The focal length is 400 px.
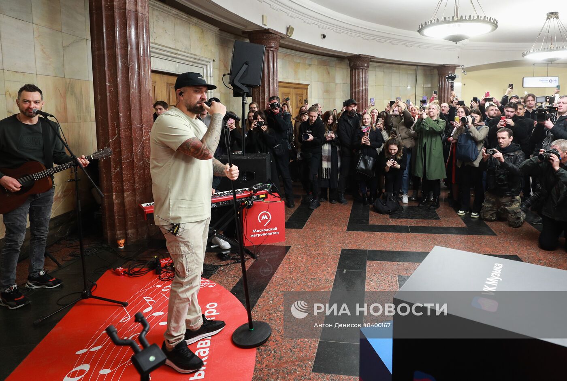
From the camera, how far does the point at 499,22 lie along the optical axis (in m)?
12.0

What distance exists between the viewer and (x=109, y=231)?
483 centimetres

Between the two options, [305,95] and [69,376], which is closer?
[69,376]

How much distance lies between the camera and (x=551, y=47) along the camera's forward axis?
12281 mm

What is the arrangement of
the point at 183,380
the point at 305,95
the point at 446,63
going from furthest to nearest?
the point at 446,63, the point at 305,95, the point at 183,380

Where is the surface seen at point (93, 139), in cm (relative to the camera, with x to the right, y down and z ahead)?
(-277, -74, 577)

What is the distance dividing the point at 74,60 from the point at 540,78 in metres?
15.1

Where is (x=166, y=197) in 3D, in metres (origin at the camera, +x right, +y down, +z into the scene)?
(-0.66, 0.04, 2.25)

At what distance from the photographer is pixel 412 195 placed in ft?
24.1

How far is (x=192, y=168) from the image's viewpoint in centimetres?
232

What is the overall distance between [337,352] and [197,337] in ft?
3.05

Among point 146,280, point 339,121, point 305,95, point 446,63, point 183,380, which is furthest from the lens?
point 446,63

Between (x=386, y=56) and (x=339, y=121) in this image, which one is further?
(x=386, y=56)

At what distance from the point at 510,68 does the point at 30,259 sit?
2151cm

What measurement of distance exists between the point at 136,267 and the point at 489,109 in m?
5.93

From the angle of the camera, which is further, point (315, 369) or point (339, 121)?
point (339, 121)

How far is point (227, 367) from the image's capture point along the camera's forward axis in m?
2.38

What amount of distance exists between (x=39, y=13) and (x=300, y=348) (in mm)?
4900

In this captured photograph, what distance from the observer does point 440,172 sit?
641cm

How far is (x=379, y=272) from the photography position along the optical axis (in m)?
3.81

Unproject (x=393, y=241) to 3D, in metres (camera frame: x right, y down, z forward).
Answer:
(1.34, 0.62, 4.83)

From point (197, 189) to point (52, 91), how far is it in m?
3.82

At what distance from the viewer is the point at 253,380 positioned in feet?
7.41
